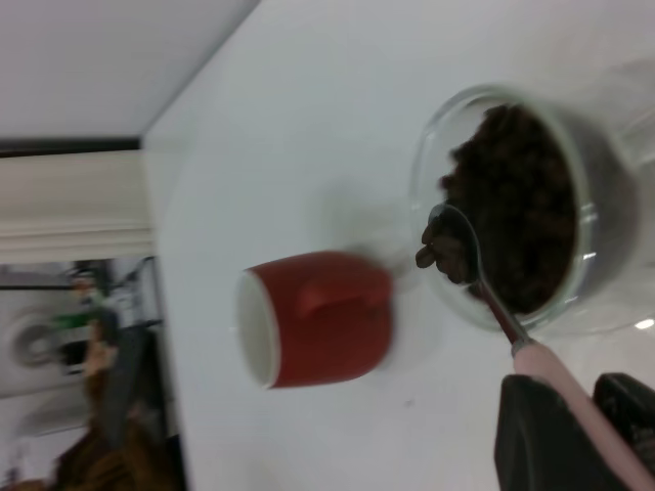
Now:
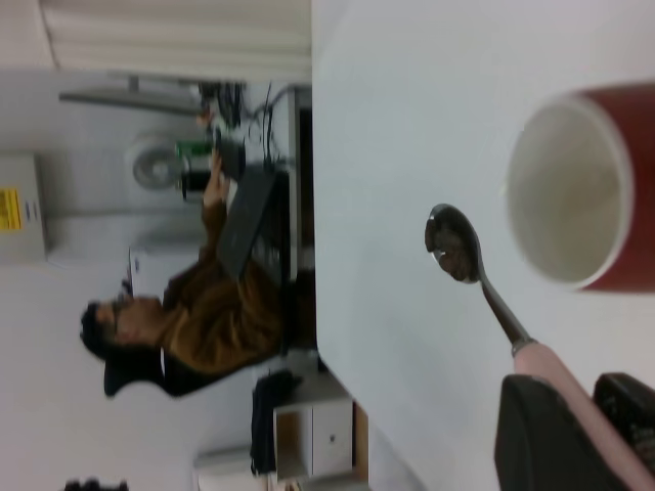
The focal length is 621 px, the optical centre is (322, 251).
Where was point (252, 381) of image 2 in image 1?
out of view
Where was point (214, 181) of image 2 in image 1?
[94, 350]
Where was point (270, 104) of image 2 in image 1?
[135, 272]
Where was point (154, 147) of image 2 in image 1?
[30, 325]
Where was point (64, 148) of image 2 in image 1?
out of view
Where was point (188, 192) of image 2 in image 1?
[69, 365]
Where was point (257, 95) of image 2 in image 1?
[123, 265]
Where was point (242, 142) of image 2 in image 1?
[112, 309]
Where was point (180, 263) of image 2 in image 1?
[67, 440]
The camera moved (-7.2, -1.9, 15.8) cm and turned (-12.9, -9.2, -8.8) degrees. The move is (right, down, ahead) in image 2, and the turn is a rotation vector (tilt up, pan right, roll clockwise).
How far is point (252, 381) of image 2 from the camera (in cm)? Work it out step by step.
In image 1: out of view, so can't triangulate
Depth ≈ 348.7 cm
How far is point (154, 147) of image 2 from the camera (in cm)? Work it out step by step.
In image 1: (30, 325)
Lens distortion: small
Without the rotation = (30, 325) rotated by (12.9, 9.2, 8.8) degrees = (146, 149)
Parallax in x = 146 − 154 = -8 px, too small to triangulate
Depth ≈ 292.5 cm
